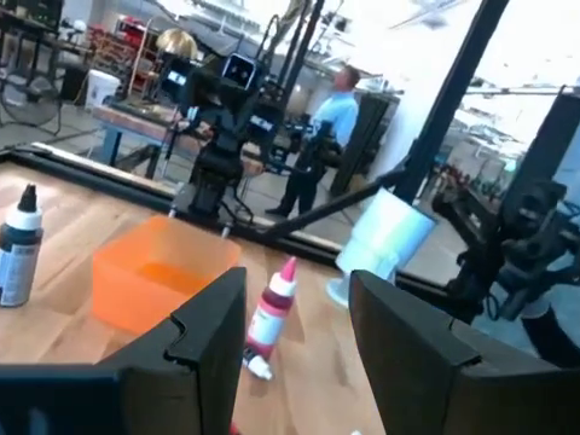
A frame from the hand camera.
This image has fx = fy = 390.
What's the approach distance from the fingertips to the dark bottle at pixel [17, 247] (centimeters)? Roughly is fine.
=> about 23 centimeters
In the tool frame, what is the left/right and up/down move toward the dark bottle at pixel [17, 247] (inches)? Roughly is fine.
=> 9 inches left, 3 inches down
